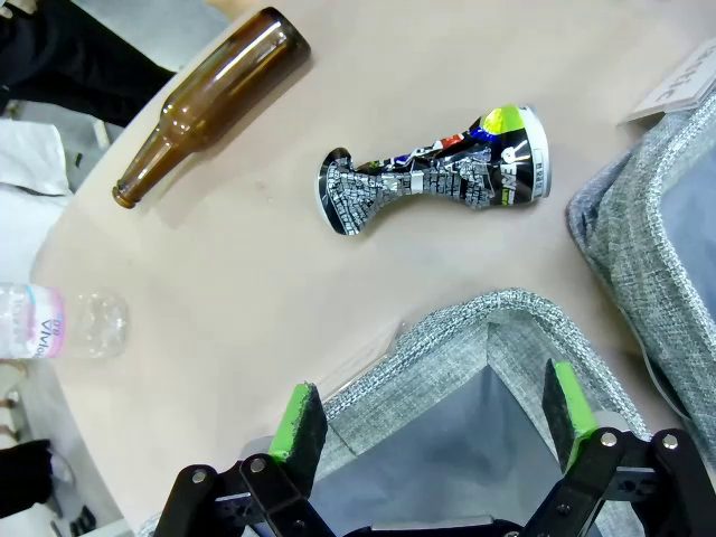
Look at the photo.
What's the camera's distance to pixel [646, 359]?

185 millimeters

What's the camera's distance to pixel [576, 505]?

64 millimeters

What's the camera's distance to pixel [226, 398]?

279 millimeters

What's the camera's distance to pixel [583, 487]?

69 millimeters

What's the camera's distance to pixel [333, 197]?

210 millimeters

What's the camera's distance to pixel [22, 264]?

363 millimeters

